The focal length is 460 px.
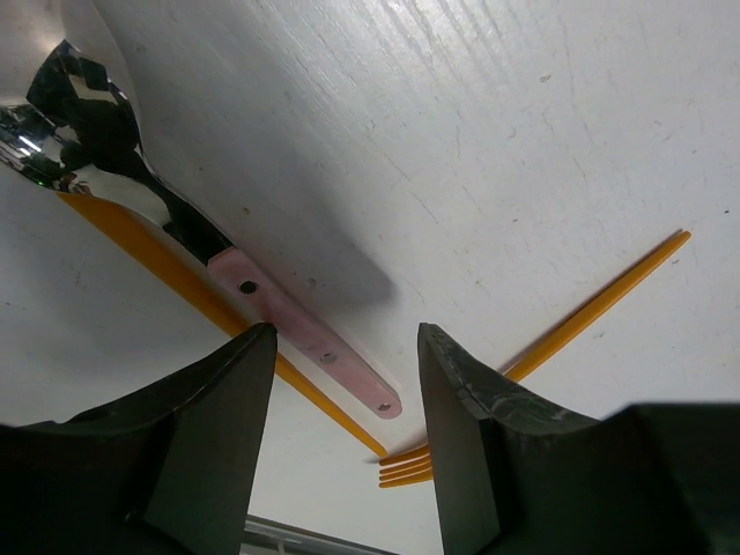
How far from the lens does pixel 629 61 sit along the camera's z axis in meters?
0.13

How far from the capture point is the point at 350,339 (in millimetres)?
175

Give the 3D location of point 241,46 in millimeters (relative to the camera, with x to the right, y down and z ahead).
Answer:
(-28, -54, 104)

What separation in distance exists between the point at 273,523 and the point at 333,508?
0.04 meters

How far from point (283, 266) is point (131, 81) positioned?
66 mm

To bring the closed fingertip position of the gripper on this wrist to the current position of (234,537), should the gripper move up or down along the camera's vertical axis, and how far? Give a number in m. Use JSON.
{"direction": "down", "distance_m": 0.041}

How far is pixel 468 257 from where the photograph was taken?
16.1cm

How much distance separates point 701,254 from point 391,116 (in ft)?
0.51

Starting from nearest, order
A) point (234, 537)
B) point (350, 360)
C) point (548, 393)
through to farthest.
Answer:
point (234, 537) < point (350, 360) < point (548, 393)

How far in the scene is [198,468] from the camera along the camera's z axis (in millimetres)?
80

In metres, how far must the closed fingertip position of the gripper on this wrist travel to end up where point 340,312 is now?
0.02

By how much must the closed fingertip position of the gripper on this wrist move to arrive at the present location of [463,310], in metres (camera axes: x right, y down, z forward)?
(0.045, -0.006, 0.029)

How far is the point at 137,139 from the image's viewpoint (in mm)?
108

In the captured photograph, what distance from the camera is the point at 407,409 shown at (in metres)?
0.21

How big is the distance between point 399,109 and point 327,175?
27mm

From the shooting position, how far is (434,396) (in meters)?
0.11

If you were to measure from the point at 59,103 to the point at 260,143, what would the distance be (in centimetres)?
4.5

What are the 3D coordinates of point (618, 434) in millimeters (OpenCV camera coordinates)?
(21, 13, 37)

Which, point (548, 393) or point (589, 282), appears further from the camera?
point (548, 393)

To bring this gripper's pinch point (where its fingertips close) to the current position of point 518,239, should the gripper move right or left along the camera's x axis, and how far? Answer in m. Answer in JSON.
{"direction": "right", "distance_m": 0.061}

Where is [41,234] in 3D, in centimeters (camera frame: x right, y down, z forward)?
(-8.7, -1.3, 12.1)

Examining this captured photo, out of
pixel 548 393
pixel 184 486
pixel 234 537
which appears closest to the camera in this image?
pixel 184 486

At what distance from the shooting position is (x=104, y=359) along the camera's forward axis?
154 mm

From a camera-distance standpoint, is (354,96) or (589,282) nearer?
(354,96)

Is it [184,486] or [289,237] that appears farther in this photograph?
[289,237]

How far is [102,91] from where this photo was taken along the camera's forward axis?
10.1cm

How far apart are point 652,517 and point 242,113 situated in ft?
0.37
